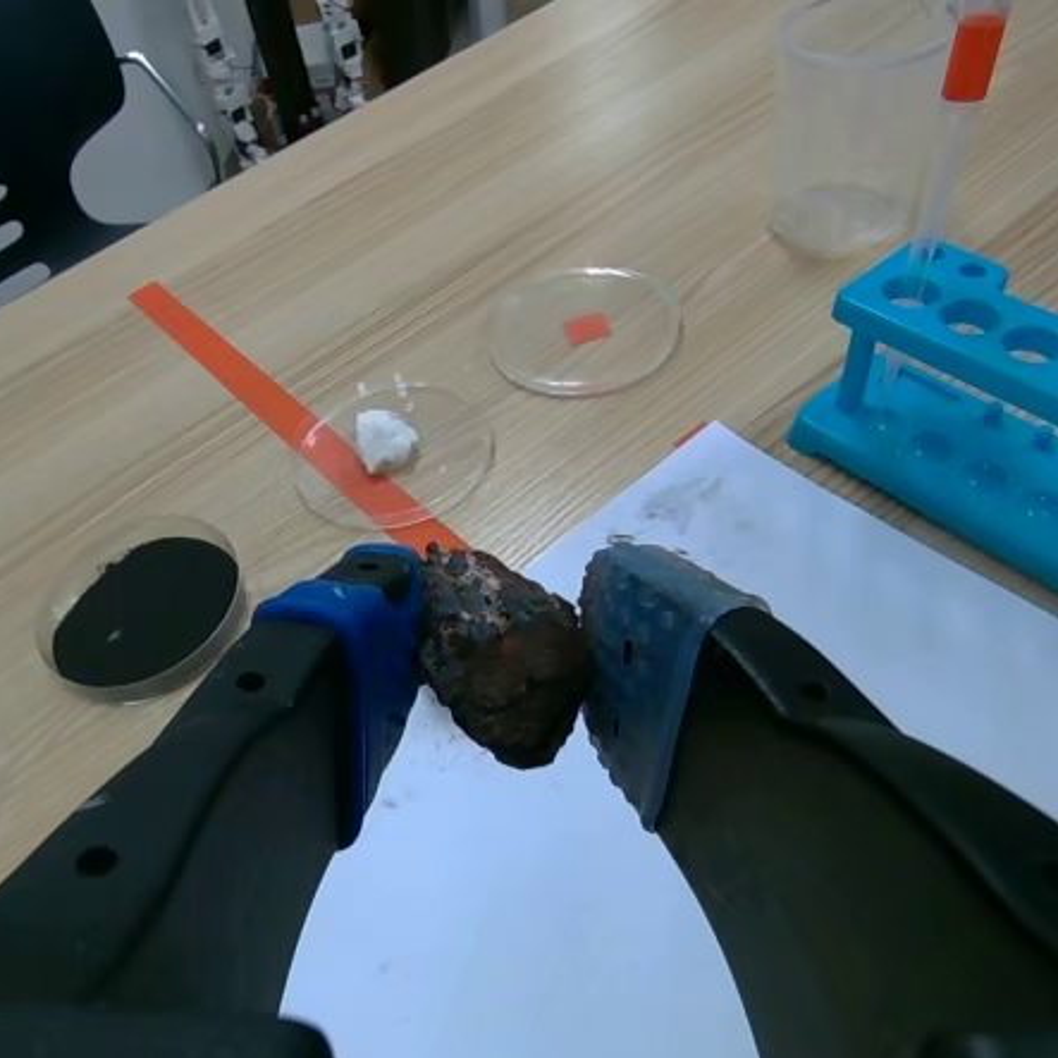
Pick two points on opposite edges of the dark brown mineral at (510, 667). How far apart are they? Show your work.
Real size ~ 2.6 cm
Edges: (425, 616), (577, 708)
Size in the image = sqrt((577 - 425)**2 + (708 - 616)**2) = 178 px
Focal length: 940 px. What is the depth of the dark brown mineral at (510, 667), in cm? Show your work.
Depth = focal length * real size / size in the image = 940 * 2.6 / 178 = 13.7 cm
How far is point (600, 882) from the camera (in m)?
0.290
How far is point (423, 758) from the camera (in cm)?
32.8
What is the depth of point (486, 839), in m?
0.306
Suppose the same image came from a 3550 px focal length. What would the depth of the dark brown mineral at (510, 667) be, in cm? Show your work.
Depth = focal length * real size / size in the image = 3550 * 2.6 / 178 = 51.9 cm
